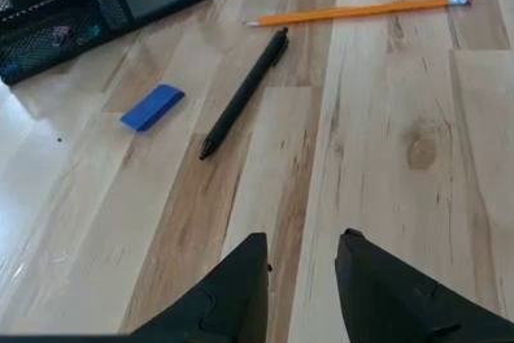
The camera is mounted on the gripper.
Input: If the long orange pencil near <358, 9> were shoved sideways into the dark pen near <244, 92>, which side of the long orange pencil near <358, 9> would take the hit, right or left, as the camera sees it?
Output: left
Input: Gripper shoves the long orange pencil near <358, 9> sideways, camera view: which way does it go, left or right?
Output: right
